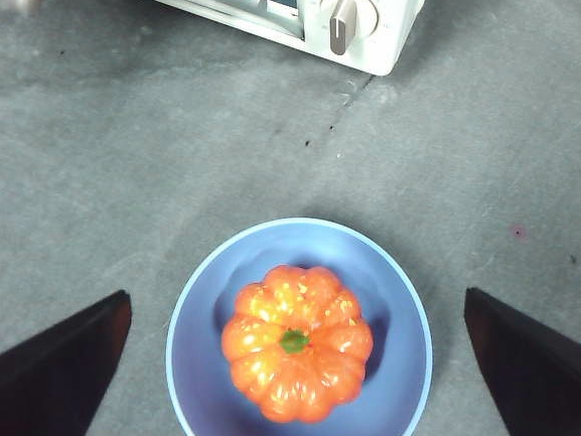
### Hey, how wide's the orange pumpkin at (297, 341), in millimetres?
Around 77 millimetres.

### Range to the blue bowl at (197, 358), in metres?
Around 0.256 metres.

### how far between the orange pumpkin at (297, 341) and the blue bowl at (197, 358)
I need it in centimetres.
Around 6.5 centimetres.

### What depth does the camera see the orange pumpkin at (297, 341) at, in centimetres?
Around 22.8 centimetres.

